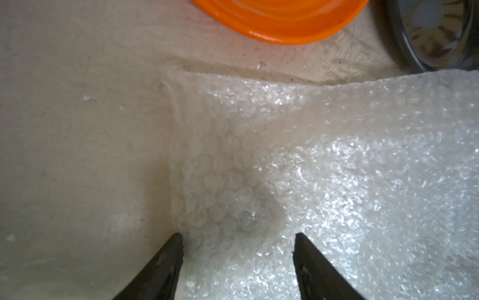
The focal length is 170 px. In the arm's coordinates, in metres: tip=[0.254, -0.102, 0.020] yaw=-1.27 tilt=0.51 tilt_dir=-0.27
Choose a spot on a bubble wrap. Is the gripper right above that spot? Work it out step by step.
Bubble wrap: pixel (336, 181)
Where the gripper would land: (233, 232)
Offset right in the image: about 0.077 m
Offset up in the image: about 0.025 m
Image right, in the arm's axes = (cos(yaw), sin(yaw)) = (cos(-1.27), sin(-1.27)) = (0.296, -0.955)
Image up, in the arm's axes = (-sin(yaw), cos(yaw)) = (0.955, 0.296)
Move = offset right * image right + offset up * image up = 0.077 * (0.296, -0.955) + 0.025 * (0.955, 0.296) = (0.047, -0.066) m
Goal = tip + move = (0.254, -0.102) + (0.047, -0.066) = (0.301, -0.168) m
Length of the move = sqrt(0.047^2 + (-0.066)^2) = 0.081 m
Lined up (within 0.02 m)? 0.081 >= 0.02, so no
